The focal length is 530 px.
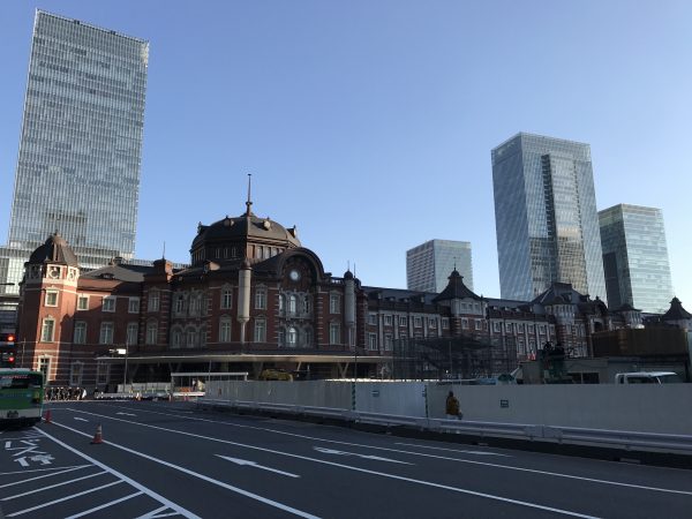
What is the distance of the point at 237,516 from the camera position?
8.33 meters

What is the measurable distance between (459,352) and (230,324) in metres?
29.6

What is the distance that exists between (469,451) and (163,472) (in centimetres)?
913

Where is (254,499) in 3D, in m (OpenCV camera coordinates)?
(-1.62, 4.24, 9.40)

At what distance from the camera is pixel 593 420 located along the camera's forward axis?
16938 mm

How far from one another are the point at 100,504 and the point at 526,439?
12899 millimetres

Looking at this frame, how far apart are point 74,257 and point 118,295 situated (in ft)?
21.8

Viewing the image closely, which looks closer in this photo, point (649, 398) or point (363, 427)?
point (649, 398)

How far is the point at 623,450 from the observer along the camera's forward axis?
14711 mm

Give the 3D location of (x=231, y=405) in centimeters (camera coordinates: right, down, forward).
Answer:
(-768, 976, 3566)

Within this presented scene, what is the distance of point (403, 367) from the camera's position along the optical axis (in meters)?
36.3

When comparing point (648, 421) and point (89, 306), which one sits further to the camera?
point (89, 306)

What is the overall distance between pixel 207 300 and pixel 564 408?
49995 mm

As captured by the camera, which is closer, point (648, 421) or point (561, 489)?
point (561, 489)

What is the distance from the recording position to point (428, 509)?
28.4ft

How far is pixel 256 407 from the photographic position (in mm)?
33188

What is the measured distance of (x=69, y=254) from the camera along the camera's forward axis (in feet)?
206

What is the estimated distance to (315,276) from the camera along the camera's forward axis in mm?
64562

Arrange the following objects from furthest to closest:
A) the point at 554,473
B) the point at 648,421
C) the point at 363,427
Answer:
1. the point at 363,427
2. the point at 648,421
3. the point at 554,473

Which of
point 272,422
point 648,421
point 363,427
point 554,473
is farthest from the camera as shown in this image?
point 272,422

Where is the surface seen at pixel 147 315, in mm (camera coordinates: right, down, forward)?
(-23814, 6696, 63781)

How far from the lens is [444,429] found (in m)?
20.1

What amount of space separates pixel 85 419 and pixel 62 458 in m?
15.6
